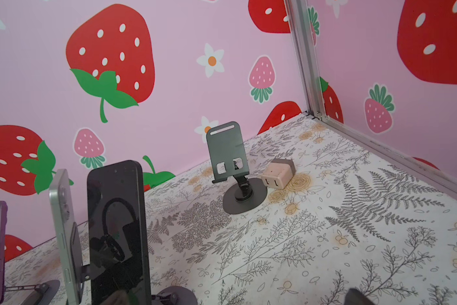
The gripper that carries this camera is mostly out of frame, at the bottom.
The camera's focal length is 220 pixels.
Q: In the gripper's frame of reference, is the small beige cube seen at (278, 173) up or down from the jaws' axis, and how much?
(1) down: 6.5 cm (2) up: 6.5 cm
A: (1) down: 6.5 cm
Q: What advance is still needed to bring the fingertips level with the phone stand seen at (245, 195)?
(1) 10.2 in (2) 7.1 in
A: (1) 10.2 in
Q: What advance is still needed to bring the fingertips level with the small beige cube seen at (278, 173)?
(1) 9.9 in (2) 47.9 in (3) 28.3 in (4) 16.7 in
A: (1) 9.9 in
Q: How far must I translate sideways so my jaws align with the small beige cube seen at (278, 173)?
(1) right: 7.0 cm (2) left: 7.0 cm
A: (1) right: 7.0 cm
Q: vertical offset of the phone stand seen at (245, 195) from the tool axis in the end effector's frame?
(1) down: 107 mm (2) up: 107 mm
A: (1) down: 107 mm
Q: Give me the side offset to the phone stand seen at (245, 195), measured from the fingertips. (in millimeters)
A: right: 19 mm
